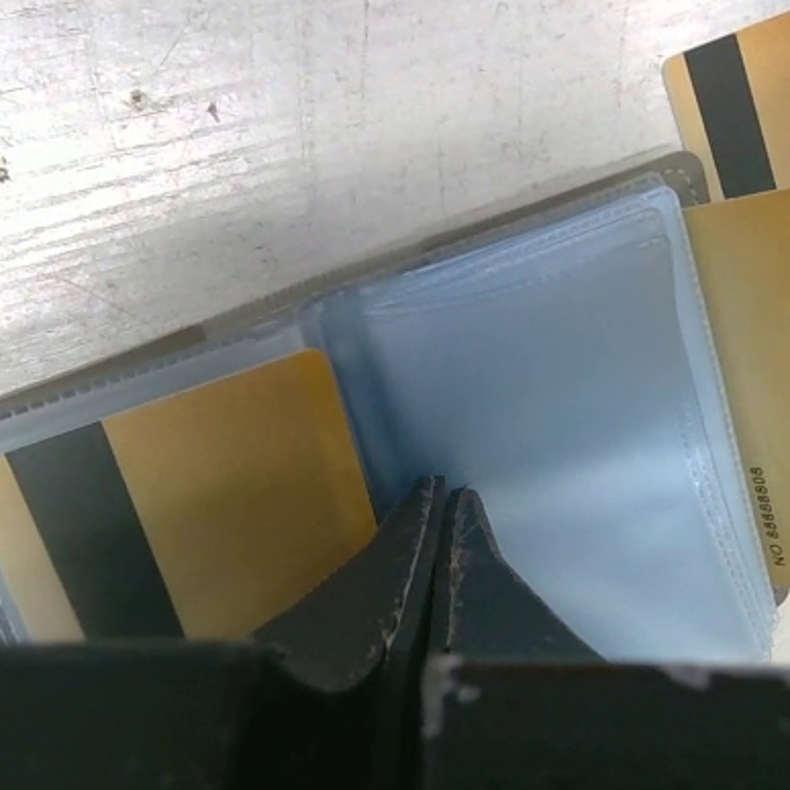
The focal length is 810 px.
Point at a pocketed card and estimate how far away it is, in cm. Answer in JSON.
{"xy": [178, 515], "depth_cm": 11.9}
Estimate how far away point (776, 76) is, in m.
0.162
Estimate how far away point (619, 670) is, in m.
0.033
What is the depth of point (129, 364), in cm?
13.3
